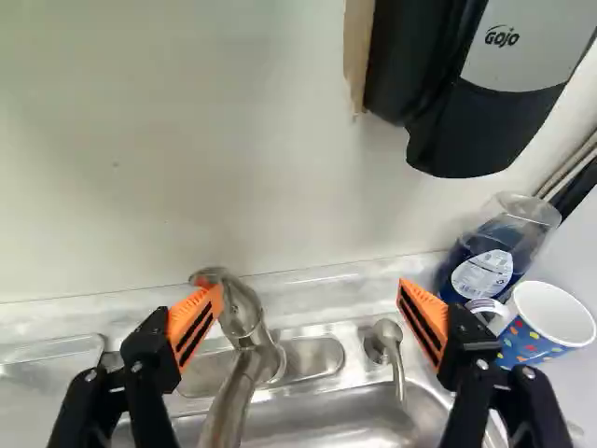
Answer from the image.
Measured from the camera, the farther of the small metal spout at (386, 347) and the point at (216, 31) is the small metal spout at (386, 347).
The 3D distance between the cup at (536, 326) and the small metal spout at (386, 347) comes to 7.0 inches.
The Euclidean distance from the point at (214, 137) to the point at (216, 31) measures 3.2 inches.
